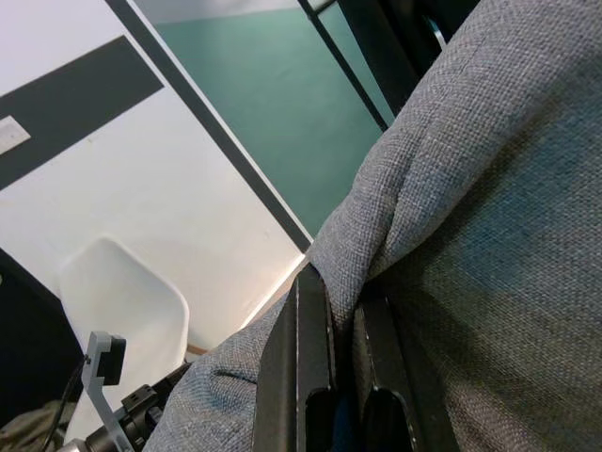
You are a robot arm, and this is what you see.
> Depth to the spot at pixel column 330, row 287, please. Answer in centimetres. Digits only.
8.6
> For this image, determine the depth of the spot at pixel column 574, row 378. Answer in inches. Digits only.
3.2
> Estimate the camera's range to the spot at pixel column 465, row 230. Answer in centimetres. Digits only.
8.5
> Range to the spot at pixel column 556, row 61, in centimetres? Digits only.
6.8
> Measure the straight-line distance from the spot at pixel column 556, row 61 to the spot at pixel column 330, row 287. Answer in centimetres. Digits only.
6.1
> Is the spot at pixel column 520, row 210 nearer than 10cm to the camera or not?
Yes
